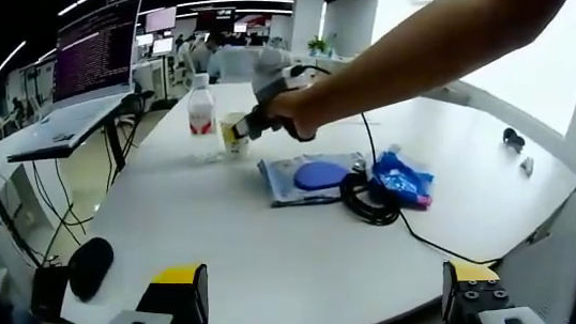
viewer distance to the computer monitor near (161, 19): 211.2 cm
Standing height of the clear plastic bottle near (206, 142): 16.1 cm
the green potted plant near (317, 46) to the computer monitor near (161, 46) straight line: 254.2 cm
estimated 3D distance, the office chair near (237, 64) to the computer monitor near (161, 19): 179.5 cm
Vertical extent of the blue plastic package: 6.6 cm
